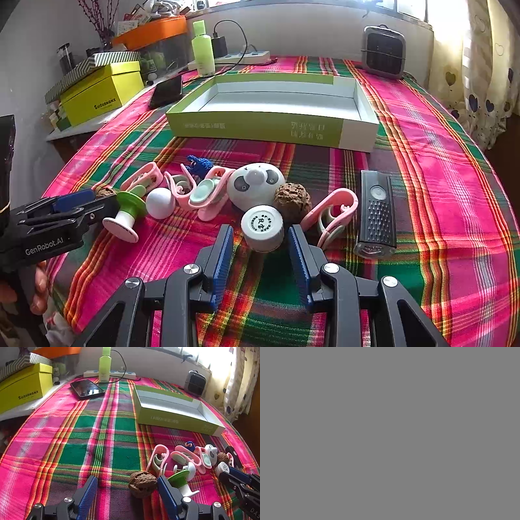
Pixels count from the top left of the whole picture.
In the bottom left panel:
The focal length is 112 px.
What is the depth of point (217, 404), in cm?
61.2
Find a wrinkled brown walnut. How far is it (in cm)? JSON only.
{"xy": [142, 487], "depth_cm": 10.6}
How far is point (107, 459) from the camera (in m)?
0.15
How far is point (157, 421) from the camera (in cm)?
19.9
